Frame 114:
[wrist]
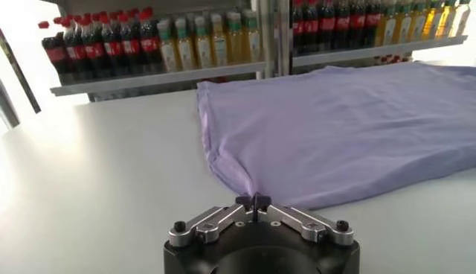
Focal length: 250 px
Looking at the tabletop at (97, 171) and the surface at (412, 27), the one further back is the surface at (412, 27).
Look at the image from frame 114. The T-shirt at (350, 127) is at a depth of 350 mm.
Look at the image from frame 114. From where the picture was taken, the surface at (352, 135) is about 327 mm away.
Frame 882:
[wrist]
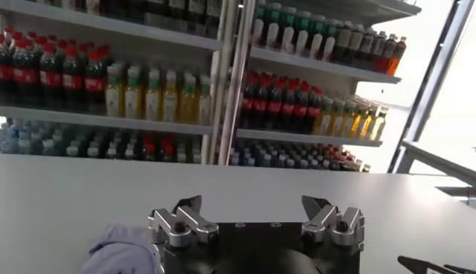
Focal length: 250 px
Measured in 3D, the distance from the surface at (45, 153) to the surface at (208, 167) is 789 mm.
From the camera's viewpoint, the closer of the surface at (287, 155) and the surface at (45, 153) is the surface at (45, 153).
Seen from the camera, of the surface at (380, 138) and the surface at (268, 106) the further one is the surface at (380, 138).
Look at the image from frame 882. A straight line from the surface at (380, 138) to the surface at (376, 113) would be 145 mm long.
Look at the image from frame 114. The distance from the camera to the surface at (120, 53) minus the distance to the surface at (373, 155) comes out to 695 mm.
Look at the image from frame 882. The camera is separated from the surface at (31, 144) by 943 mm.
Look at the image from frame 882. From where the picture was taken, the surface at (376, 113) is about 1334 mm away.
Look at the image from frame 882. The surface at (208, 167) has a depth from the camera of 551 mm.
